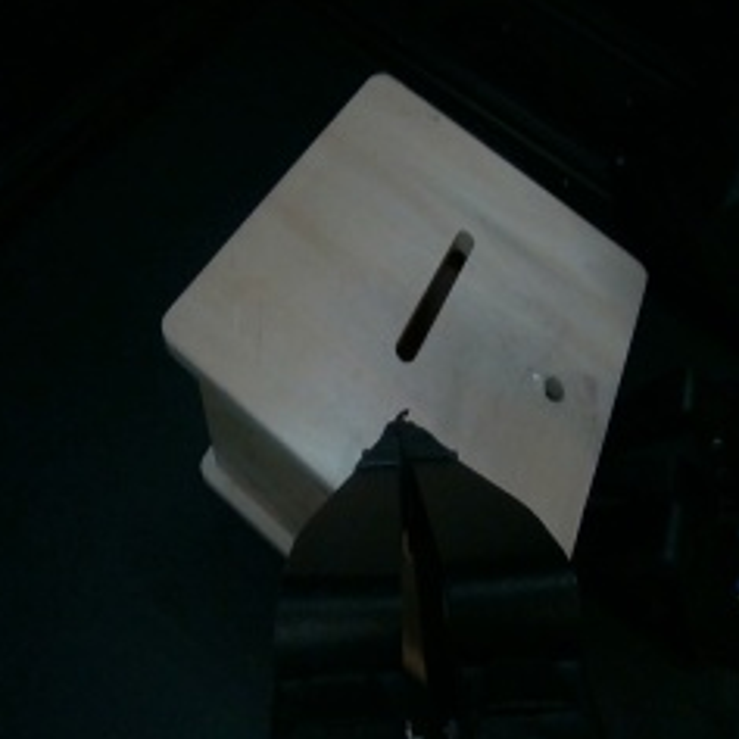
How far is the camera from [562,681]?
0.071 m

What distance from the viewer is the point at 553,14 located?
447mm

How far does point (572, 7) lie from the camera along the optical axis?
0.445 m

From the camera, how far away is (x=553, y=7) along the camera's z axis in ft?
1.467

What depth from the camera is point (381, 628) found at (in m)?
0.070

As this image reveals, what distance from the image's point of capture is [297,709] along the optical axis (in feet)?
0.226

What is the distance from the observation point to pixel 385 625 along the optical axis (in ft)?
0.232
